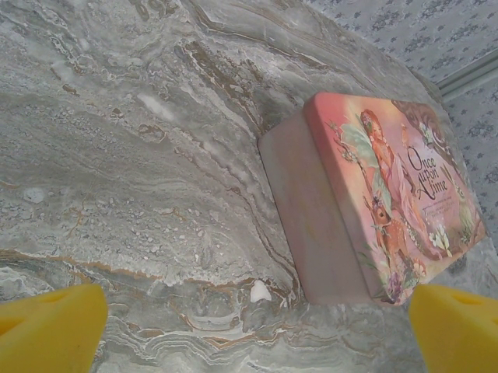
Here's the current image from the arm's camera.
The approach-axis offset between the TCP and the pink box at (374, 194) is sixteen centimetres.
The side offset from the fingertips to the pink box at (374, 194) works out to ten centimetres right.
